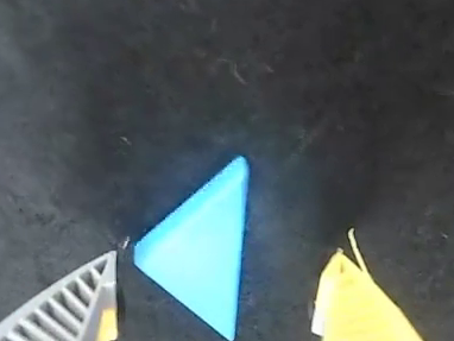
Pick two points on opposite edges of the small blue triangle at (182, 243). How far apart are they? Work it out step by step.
True size: about 2.4 cm
Edges: (138, 240), (243, 249)
Apparent size = sqrt((243 - 138)^2 + (249 - 240)^2) = 105 px
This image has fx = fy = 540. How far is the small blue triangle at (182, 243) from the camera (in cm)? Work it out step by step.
Depth = focal length * true size / apparent size = 540 * 2.4 / 105 = 12.3 cm
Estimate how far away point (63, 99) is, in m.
0.112
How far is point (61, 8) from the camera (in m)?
0.104
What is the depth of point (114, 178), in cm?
12.1
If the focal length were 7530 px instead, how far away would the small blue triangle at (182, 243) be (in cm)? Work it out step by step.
Depth = focal length * true size / apparent size = 7530 * 2.4 / 105 = 172.1 cm
